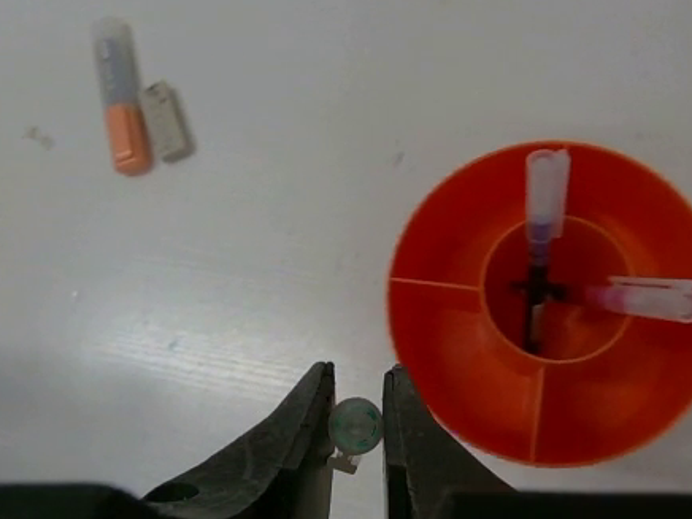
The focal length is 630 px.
| distance camera to the spot at (172, 354) | 40.5 cm |
| the spot at (646, 162) ↔ the spot at (69, 322) distance | 38.5 cm |
| farther item, the spot at (159, 226) vs the spot at (646, 162) | the spot at (159, 226) |
| direct distance the spot at (361, 346)–the spot at (159, 226) | 16.1 cm |
| the spot at (69, 322) observed depth | 42.6 cm |
| the spot at (361, 346) camera depth | 38.0 cm |
